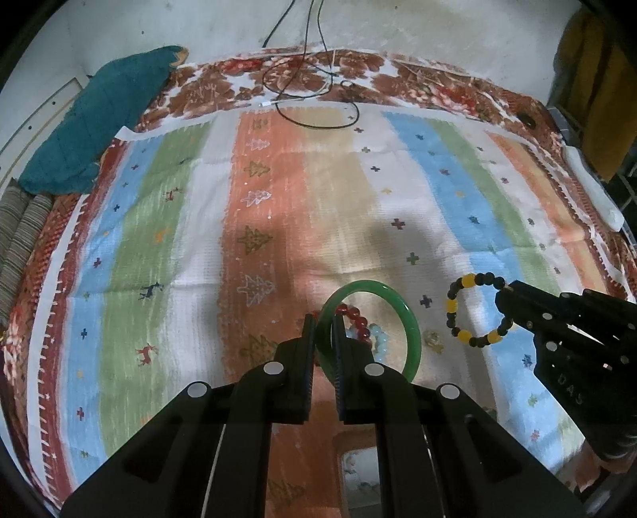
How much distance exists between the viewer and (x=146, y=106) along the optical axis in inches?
17.74

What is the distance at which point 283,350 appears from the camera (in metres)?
0.09

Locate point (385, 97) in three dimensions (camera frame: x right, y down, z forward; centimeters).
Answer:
(16.8, -44.2, 53.0)

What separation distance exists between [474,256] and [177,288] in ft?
1.27

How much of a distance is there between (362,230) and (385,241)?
0.107ft

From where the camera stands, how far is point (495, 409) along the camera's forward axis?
194mm

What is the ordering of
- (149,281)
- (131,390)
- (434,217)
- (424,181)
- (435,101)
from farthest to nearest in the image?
(435,101) > (424,181) > (434,217) > (149,281) > (131,390)

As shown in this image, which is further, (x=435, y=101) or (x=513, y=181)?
(x=435, y=101)

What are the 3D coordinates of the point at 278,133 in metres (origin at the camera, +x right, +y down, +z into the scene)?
(-0.083, -0.240, 0.404)

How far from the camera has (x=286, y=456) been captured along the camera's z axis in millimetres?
171

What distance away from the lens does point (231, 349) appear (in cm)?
22.3

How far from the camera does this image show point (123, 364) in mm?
197

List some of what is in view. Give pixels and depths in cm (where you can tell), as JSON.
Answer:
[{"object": "teal quilted cloth", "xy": [103, 119]}, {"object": "floral bedspread", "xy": [311, 75], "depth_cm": 54.1}, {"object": "green bangle", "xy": [412, 323]}]

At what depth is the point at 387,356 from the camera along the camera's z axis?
0.771 feet

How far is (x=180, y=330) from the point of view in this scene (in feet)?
0.74

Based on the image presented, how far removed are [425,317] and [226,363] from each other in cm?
22.0

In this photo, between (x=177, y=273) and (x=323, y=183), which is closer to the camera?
(x=177, y=273)

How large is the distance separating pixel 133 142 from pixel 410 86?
783 mm
